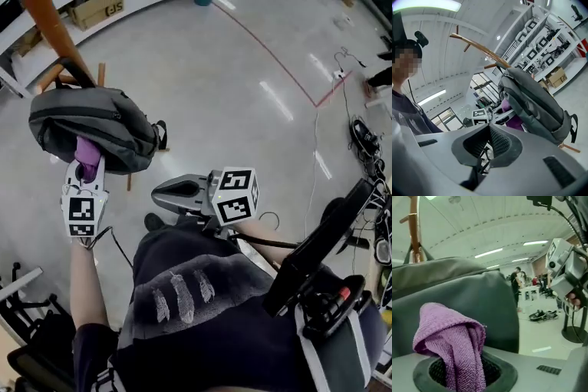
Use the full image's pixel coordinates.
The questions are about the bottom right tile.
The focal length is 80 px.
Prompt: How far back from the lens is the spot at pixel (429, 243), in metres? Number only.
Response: 1.971

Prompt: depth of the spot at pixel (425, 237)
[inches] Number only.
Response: 64.6

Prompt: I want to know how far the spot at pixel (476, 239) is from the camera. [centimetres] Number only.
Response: 291.2

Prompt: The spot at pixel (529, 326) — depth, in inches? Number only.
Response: 80.3

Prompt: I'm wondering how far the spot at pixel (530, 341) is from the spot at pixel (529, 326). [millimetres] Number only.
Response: 634

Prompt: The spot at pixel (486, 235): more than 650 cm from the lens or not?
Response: no

